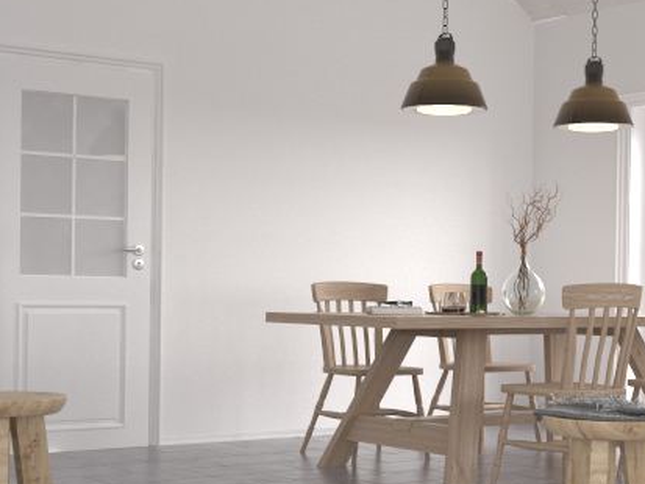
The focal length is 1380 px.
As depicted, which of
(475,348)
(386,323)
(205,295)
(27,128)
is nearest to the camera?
(386,323)

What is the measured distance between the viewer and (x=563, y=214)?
8.88m

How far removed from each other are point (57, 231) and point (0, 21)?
1092mm

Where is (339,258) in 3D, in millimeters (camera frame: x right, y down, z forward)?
(103, 99, 8210)

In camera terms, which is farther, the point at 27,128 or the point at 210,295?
the point at 210,295

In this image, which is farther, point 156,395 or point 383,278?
point 383,278

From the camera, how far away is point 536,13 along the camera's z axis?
9.06 meters

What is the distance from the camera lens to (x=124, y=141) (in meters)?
7.44

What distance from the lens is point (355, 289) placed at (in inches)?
292

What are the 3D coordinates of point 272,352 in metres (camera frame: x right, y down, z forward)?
(-0.29, 0.63, 7.92)

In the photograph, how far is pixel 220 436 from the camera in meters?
7.71

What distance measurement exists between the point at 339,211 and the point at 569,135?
5.55 feet

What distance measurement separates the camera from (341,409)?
8.20 meters

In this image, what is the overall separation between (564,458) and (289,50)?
121 inches

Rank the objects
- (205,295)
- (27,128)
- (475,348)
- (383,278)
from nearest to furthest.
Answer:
1. (475,348)
2. (27,128)
3. (205,295)
4. (383,278)

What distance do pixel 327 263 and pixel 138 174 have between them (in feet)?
4.33

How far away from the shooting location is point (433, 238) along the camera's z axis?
863 cm

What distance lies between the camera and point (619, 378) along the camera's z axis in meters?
5.77

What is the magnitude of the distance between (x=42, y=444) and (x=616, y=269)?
182 inches

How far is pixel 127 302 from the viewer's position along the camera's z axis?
7408mm

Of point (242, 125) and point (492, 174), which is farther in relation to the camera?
point (492, 174)

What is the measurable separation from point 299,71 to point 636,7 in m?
2.12

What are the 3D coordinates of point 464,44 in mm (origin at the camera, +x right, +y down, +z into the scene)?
(901, -1247, 8805)
